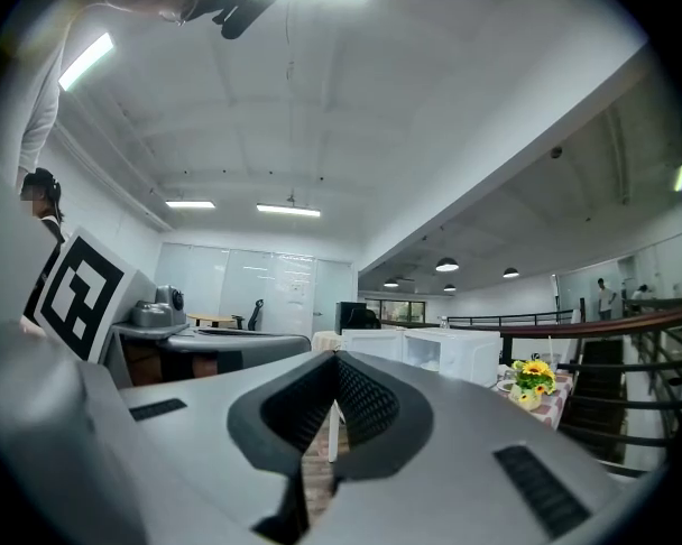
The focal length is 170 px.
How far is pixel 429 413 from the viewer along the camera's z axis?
0.046 metres

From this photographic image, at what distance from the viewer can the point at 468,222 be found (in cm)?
323.3

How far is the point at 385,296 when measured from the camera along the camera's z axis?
20.064 ft

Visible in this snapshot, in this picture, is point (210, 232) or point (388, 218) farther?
point (210, 232)

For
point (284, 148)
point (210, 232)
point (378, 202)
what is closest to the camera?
point (284, 148)

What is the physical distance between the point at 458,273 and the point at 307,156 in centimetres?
611.4

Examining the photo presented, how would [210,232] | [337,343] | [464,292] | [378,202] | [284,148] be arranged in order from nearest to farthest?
1. [337,343]
2. [284,148]
3. [378,202]
4. [210,232]
5. [464,292]

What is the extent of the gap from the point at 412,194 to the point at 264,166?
2829mm

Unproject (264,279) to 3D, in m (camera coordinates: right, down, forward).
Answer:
(-1.803, 0.171, 3.758)

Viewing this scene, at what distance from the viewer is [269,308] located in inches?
142.66

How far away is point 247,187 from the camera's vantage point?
3.330 meters

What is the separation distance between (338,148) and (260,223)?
2.707 m

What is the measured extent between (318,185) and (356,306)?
266.6cm

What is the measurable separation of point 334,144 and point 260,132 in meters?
1.265

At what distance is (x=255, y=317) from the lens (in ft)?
11.061

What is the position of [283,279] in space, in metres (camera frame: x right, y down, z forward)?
(-1.362, 0.172, 3.859)

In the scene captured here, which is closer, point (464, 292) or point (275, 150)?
point (275, 150)

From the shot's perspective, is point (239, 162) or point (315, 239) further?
point (315, 239)

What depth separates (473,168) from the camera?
1118 mm

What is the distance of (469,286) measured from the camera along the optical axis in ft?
17.012

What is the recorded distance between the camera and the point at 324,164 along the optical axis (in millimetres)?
2866

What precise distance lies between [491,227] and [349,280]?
3.736 meters

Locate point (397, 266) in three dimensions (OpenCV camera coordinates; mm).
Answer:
(2077, -227, 6019)
